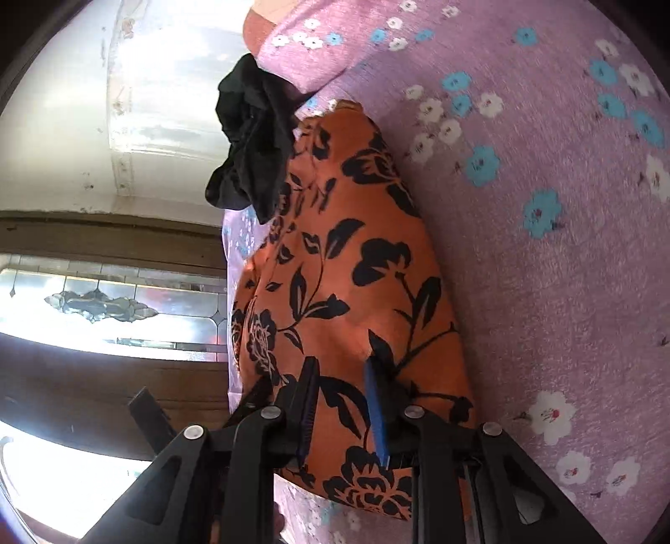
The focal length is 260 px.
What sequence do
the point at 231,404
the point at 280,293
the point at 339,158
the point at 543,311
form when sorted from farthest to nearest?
the point at 231,404 → the point at 280,293 → the point at 339,158 → the point at 543,311

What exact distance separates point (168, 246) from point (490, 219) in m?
1.14

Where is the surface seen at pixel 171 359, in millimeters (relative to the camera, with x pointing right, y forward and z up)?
(-642, 812, -248)

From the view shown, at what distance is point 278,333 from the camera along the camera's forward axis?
0.581 ft

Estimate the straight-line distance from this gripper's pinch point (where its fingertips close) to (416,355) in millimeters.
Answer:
42

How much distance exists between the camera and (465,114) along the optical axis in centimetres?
12.4

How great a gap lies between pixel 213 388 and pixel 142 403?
0.81 metres

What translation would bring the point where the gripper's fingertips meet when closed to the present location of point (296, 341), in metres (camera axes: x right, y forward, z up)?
(-0.029, 0.031, 0.006)

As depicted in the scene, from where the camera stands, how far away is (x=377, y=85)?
0.631 feet

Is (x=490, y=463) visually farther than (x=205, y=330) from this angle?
No

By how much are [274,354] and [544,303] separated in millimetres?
171

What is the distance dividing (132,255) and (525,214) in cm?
118.9

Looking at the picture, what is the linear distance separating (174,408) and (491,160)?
42.05 inches

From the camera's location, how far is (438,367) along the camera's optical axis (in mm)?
101

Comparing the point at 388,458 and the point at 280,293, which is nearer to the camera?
the point at 388,458

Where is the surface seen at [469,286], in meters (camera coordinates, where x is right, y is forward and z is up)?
(0.068, 0.123, 0.004)

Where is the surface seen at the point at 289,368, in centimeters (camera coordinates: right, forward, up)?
(-3.4, 16.5, -5.0)

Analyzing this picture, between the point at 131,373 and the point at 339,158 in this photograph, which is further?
the point at 131,373

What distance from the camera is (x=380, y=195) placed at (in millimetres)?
130

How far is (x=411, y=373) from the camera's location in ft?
0.33

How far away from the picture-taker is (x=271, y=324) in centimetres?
18.4

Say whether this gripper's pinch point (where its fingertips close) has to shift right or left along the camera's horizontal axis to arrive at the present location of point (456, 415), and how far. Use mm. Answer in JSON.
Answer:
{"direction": "right", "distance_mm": 47}

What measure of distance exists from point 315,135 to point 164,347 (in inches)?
38.36

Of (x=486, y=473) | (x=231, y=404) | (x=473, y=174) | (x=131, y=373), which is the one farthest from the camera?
(x=131, y=373)

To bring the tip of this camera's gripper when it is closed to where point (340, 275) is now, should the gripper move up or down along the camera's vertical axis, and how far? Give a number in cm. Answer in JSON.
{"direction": "up", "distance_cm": 4.6}

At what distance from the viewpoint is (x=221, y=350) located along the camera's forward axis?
940mm

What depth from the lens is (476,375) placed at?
0.11m
